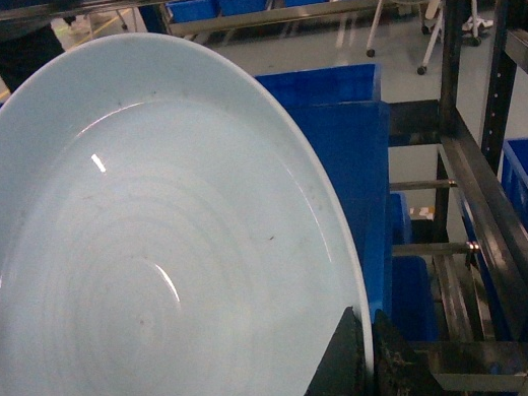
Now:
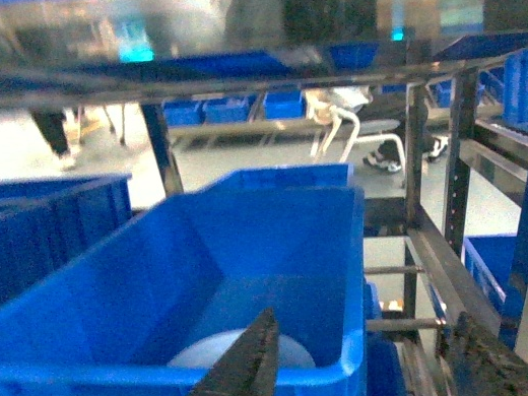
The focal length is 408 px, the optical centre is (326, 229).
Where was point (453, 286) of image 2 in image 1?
[487, 204]
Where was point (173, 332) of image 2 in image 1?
hidden
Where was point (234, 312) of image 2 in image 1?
hidden
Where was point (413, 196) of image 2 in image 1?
[448, 98]
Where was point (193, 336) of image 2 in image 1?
hidden
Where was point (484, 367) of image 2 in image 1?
on the gripper
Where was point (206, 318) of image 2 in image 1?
hidden
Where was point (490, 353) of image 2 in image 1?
on the gripper
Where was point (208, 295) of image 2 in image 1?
hidden
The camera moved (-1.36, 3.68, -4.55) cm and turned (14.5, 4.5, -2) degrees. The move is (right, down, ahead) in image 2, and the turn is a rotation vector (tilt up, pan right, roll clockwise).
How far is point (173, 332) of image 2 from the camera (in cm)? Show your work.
In image 1: hidden, so can't triangulate
Estimated depth: about 60.1 cm
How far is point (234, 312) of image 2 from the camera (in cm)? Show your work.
In image 1: hidden, so can't triangulate
Estimated depth: about 65.0 cm
